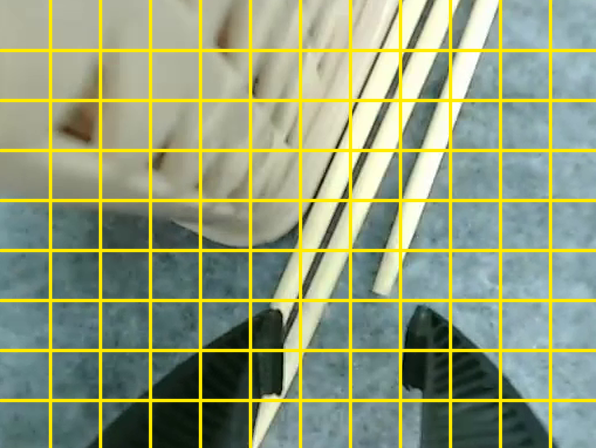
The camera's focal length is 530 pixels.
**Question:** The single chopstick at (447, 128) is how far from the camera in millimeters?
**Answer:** About 139 mm.

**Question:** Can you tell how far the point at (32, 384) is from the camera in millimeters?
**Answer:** It's 149 mm away.

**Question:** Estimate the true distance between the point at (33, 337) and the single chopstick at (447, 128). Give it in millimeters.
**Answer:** About 127 mm, straight-line.

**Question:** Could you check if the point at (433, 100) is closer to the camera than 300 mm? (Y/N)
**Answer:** Y

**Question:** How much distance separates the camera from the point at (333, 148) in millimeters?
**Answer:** Its depth is about 141 mm.

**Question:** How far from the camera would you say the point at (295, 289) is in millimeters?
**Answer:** It's 142 mm away.

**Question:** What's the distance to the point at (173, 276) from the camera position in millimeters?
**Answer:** Somewhere near 147 mm.

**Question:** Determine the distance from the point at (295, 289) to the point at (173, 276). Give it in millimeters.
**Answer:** Just about 34 mm.

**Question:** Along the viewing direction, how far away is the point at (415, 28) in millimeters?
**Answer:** The point at (415, 28) sits about 145 mm away.

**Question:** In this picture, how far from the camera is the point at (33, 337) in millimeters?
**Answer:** Depth: 150 mm.

